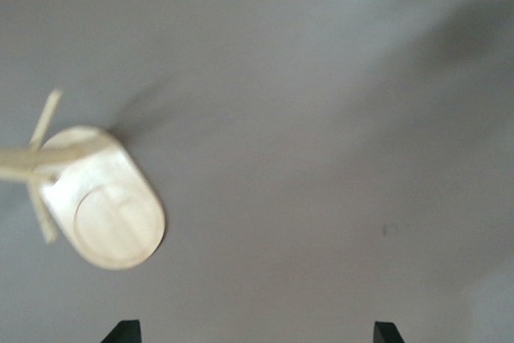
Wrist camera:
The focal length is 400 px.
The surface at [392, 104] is 0 millimetres above the table.
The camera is 616 millimetres above the table.
